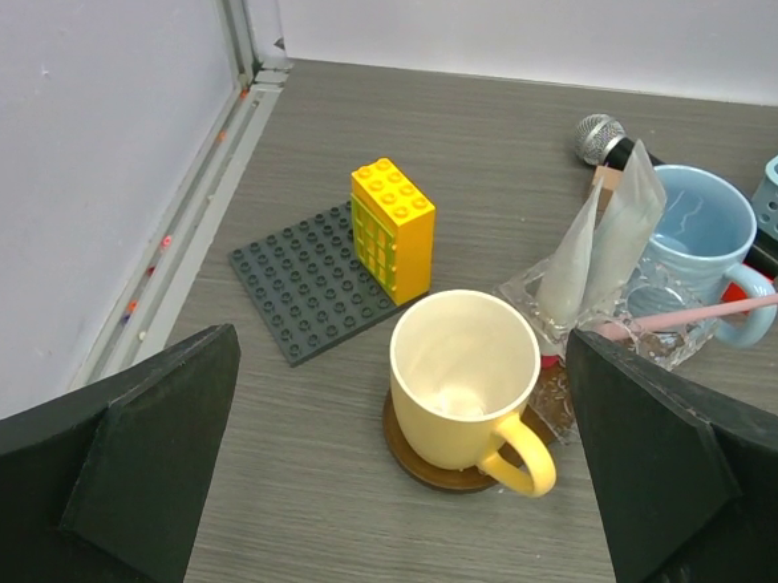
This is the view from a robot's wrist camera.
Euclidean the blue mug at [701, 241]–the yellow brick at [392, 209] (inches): 9.8
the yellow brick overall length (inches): 4.3
